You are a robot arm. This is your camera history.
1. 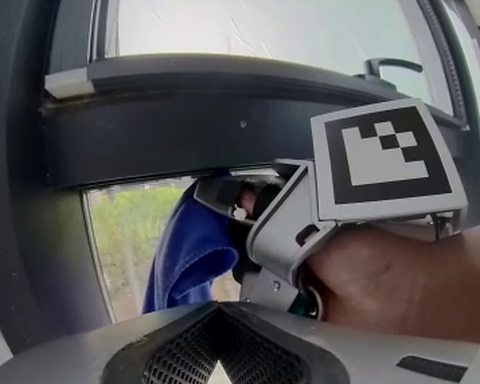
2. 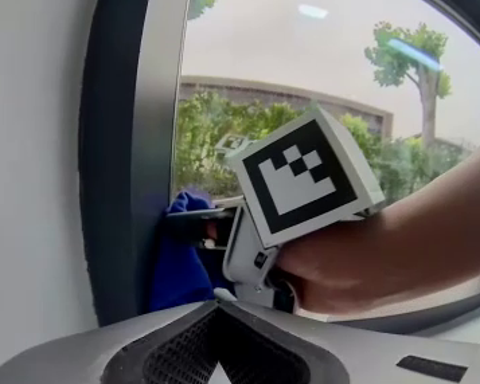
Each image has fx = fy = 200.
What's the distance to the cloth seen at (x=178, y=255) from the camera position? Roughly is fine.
Approximately 22cm.
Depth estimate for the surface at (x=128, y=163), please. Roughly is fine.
The surface at (x=128, y=163) sits about 14cm away.
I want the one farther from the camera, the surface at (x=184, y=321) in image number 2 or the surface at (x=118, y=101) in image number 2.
That's the surface at (x=118, y=101) in image number 2.
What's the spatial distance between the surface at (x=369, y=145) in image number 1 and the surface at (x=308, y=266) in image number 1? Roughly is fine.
That's roughly 7cm.
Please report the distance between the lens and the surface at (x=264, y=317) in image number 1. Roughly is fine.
I'd say 9cm.
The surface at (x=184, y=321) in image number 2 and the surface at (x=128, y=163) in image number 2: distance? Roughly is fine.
Straight line: 12cm.
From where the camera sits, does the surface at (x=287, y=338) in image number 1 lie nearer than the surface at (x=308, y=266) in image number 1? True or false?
true
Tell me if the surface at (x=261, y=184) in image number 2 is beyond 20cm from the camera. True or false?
false
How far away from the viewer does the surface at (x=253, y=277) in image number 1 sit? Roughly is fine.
Roughly 13cm from the viewpoint.
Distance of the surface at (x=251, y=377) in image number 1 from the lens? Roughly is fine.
Looks like 8cm.
